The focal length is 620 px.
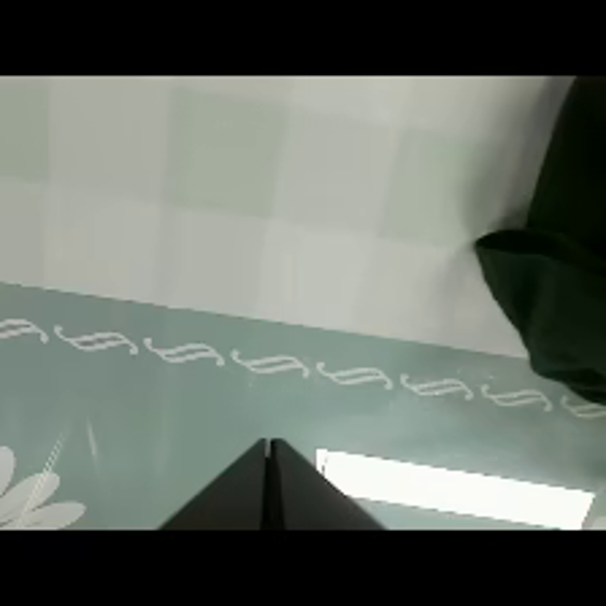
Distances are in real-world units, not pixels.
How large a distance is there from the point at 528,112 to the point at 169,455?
205 mm

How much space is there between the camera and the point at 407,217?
0.788ft

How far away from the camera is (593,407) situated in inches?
11.09

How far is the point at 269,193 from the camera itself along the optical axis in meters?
0.234

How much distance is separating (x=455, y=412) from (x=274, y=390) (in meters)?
0.081

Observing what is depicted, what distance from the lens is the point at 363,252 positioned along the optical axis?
245 millimetres

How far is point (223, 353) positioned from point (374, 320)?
65 mm

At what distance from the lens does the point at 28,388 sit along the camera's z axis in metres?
0.267

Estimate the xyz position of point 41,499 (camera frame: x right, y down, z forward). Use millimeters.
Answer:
(-105, 77, 296)

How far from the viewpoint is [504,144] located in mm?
230

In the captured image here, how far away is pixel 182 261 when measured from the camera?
24.2cm

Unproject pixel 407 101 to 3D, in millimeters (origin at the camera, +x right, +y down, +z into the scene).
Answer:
(51, -84, 221)

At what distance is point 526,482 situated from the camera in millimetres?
295

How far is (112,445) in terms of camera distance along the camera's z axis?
0.282 metres

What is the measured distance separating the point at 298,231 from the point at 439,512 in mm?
162

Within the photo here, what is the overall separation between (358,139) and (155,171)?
0.247ft

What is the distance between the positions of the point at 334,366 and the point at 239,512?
0.137 metres

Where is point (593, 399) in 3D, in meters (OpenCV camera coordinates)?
(0.148, 0.028, 0.279)
